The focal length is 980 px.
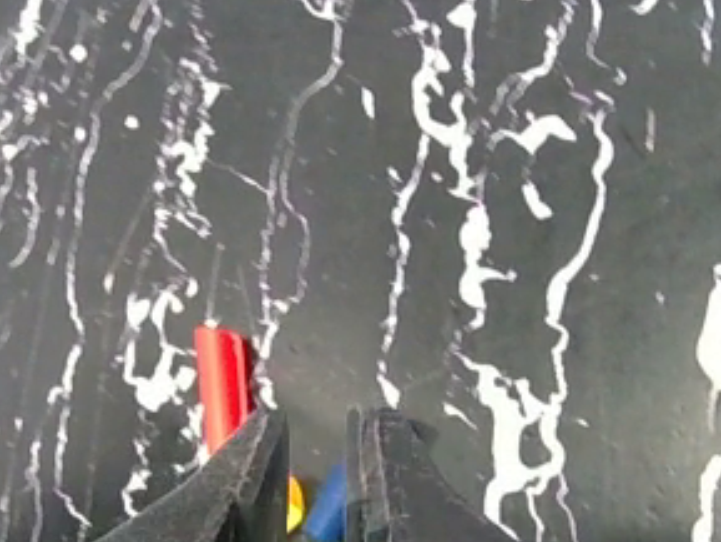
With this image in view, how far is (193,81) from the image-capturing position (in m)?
0.356

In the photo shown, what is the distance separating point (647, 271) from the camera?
0.255m

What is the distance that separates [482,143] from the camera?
0.949ft

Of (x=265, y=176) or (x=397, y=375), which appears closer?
(x=397, y=375)

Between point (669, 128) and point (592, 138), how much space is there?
0.021m

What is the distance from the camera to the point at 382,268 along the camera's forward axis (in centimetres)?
29.6

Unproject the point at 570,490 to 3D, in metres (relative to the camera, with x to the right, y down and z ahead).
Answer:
(0.054, 0.057, 0.250)

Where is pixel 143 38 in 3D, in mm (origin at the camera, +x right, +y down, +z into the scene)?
(-82, -88, 376)

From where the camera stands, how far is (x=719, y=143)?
25.4 centimetres

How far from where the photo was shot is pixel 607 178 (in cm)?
26.7

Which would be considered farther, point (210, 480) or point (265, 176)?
point (265, 176)

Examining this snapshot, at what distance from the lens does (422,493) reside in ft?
0.336

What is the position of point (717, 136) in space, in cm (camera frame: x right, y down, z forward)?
(9.2, -3.5, 25.4)

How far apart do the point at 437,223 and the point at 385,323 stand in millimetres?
33

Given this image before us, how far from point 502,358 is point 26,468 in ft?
0.607

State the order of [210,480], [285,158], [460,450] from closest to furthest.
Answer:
[210,480] → [460,450] → [285,158]

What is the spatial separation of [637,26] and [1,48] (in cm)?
27.2

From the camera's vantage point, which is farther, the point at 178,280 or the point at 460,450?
the point at 178,280

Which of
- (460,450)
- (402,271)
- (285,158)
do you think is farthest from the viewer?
(285,158)

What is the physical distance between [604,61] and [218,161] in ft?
0.443

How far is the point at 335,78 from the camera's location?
323 mm

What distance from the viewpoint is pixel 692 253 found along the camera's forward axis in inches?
9.83

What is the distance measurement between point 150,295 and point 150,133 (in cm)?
6.2
